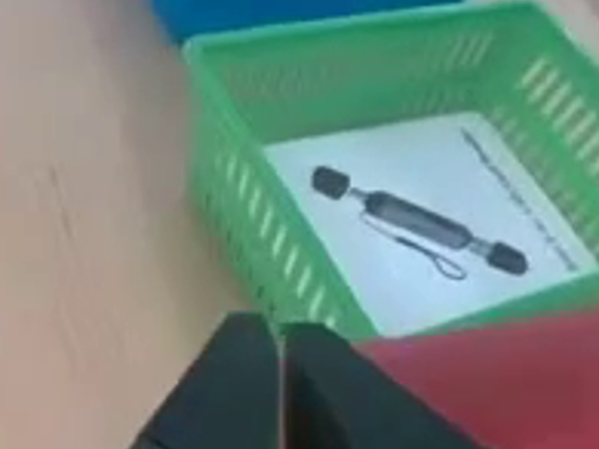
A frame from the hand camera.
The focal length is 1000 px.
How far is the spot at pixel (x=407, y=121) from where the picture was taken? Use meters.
0.369 metres
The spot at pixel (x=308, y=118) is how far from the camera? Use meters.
0.340 metres
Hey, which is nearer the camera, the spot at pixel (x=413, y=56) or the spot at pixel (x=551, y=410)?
the spot at pixel (x=551, y=410)
